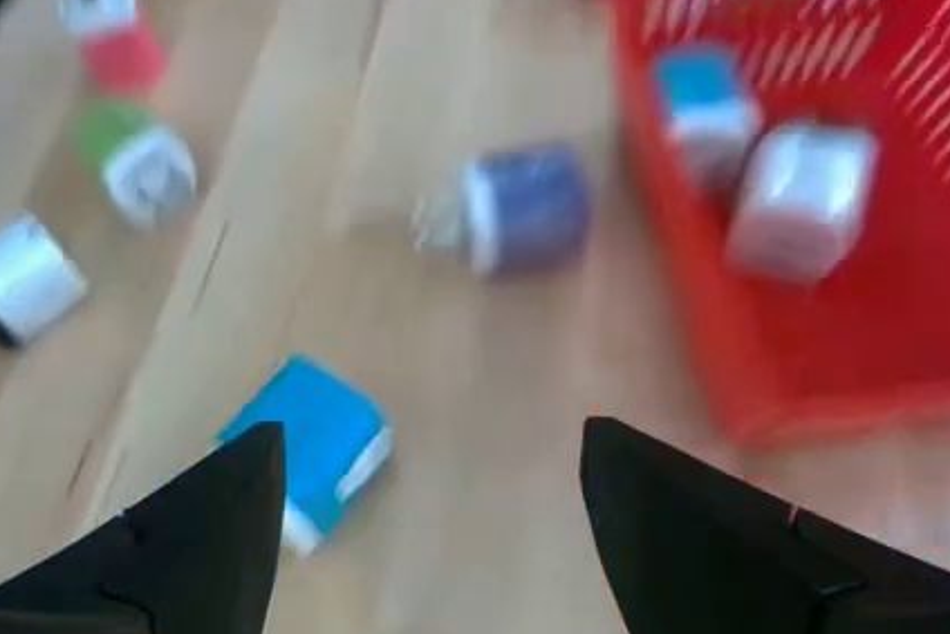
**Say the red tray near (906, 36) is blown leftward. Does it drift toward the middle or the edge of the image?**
The middle

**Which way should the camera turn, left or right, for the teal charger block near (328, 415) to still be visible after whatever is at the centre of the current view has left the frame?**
Left

